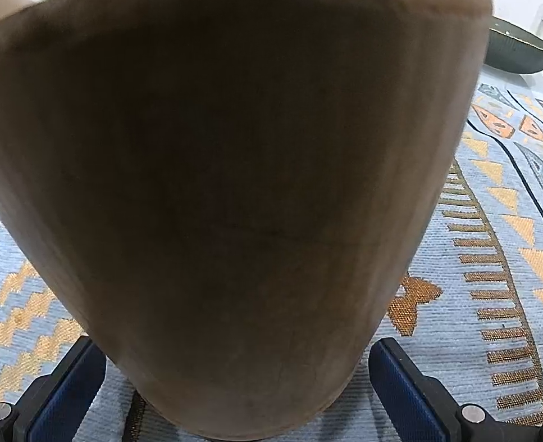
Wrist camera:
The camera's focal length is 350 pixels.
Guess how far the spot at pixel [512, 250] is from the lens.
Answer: 17.8cm.
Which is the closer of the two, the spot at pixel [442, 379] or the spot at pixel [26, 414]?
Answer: The spot at pixel [26, 414].
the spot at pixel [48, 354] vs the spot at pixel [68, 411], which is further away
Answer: The spot at pixel [48, 354].
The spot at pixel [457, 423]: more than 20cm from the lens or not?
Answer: Nope.
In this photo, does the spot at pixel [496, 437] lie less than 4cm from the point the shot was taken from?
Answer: Nope.
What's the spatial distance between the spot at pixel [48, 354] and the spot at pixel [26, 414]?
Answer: 9.1cm.
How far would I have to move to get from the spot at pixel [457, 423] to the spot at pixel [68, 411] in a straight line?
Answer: 10.9cm.
